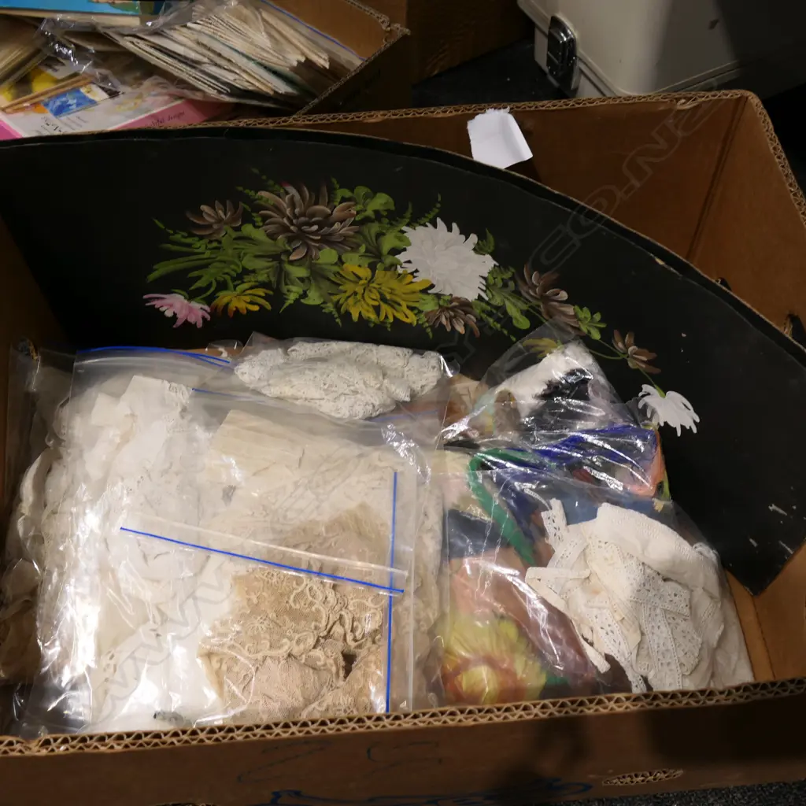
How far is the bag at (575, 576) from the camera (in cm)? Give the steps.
Opposite edges: (435, 642), (744, 642)
True size ~ 19.2 cm
Apparent size = 744 - 435 = 309 px
Focal length ~ 1090 px
Distance from the camera = focal length * true size / apparent size = 1090 * 19.2 / 309 = 67.7 cm
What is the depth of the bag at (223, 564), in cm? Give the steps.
Opposite edges: (7, 536), (441, 536)
True size ~ 26.2 cm
Apparent size = 441 - 7 = 434 px
Distance from the camera = focal length * true size / apparent size = 1090 * 26.2 / 434 = 65.8 cm
